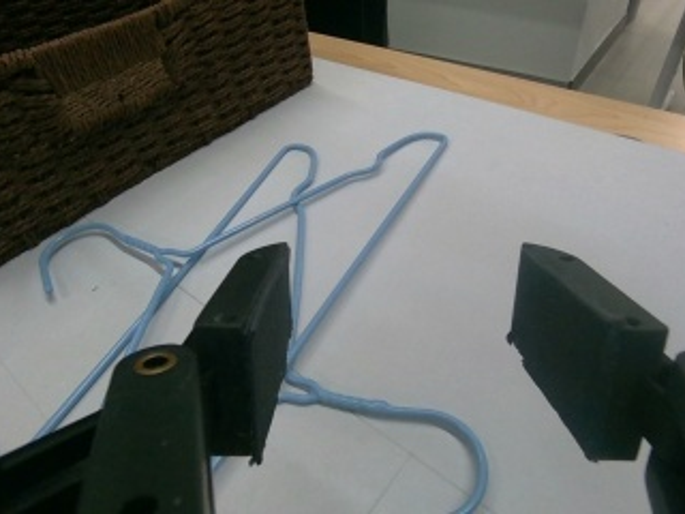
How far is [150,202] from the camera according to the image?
349mm

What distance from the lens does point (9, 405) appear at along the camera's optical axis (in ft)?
0.781

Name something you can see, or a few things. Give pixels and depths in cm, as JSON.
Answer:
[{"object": "white table", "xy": [658, 225], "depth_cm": 27.8}]

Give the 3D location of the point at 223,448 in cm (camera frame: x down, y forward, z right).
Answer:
(3.1, 7.6, -1.9)

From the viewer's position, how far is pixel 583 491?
0.180 meters

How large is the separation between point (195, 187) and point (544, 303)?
0.314 meters

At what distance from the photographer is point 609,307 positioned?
0.241ft

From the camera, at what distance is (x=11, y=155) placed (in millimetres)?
293

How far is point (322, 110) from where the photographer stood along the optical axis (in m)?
0.421

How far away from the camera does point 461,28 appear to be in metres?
1.670

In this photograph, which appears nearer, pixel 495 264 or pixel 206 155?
pixel 495 264

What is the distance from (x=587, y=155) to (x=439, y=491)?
0.268 m

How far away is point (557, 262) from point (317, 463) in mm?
151

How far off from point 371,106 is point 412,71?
4.82 inches

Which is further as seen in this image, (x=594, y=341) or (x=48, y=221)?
(x=48, y=221)

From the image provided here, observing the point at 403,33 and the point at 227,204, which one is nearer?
the point at 227,204

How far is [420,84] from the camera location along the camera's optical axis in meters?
0.440

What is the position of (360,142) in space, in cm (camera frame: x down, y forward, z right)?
(-9.3, 37.7, 1.5)
